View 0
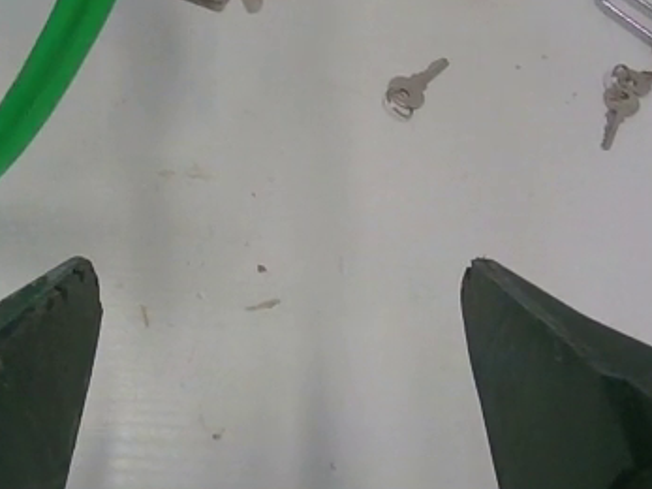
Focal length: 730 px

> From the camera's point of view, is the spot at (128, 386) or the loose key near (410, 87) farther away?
the loose key near (410, 87)
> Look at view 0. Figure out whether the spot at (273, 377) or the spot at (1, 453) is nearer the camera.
the spot at (1, 453)
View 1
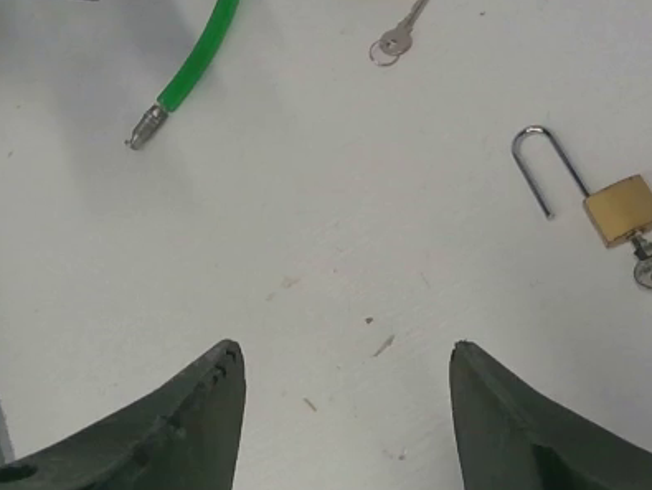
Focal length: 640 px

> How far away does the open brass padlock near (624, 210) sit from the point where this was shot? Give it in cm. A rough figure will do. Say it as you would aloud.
thirty centimetres
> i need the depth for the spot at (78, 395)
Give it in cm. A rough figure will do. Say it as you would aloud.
thirty-nine centimetres
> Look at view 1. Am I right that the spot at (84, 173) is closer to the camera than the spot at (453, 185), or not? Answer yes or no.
no
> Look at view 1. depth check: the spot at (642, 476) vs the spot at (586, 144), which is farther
the spot at (586, 144)
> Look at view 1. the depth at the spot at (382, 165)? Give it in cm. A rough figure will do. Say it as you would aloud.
thirty-seven centimetres
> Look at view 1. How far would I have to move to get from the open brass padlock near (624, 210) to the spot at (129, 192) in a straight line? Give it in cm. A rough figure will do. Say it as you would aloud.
thirty centimetres
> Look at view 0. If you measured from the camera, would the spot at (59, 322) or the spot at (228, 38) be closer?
the spot at (59, 322)
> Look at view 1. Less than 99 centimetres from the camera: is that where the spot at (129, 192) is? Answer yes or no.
yes
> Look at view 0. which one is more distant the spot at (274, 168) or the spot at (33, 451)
the spot at (274, 168)
